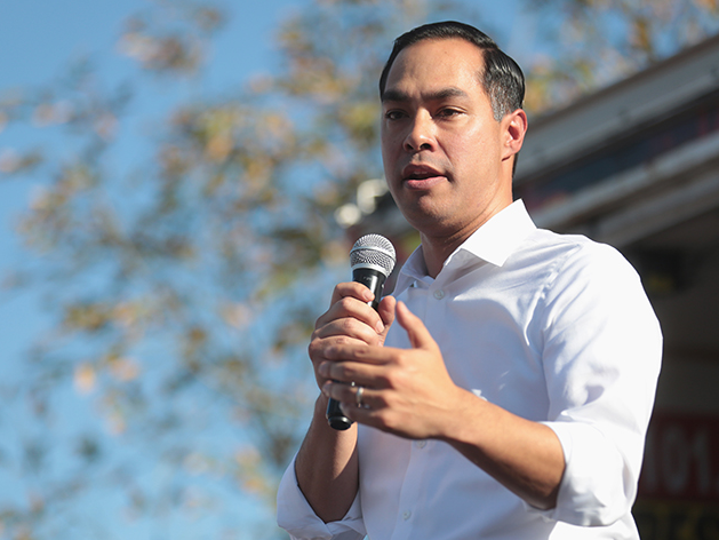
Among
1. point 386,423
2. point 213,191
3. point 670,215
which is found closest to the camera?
point 386,423

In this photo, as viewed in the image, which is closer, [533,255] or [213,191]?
[533,255]

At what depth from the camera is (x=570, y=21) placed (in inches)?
788

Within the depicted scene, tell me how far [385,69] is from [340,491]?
0.87m

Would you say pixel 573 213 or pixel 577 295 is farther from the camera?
pixel 573 213

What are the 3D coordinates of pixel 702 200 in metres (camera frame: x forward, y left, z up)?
(6.85, -1.33, 0.27)

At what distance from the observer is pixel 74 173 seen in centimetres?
1853

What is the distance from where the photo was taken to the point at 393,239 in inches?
373

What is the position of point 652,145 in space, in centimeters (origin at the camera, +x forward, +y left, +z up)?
(712, -118, 50)

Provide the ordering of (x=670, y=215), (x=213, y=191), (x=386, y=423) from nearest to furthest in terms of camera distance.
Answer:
(x=386, y=423) < (x=670, y=215) < (x=213, y=191)

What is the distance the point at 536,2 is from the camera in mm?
19690

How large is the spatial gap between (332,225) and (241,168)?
3.75 ft

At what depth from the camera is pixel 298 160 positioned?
19.4 metres

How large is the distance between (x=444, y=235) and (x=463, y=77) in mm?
327

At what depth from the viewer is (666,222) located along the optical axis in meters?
7.21

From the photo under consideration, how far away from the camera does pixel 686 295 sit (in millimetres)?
10455

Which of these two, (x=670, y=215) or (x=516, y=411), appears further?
(x=670, y=215)

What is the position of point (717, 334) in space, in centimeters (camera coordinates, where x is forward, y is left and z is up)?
(1164, -236, -43)

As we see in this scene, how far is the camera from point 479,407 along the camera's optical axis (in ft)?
7.78

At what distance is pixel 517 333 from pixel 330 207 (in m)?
15.9

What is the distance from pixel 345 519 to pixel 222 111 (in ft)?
48.1

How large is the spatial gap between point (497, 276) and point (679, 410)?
8.44 metres

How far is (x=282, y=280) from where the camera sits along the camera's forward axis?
18411 millimetres
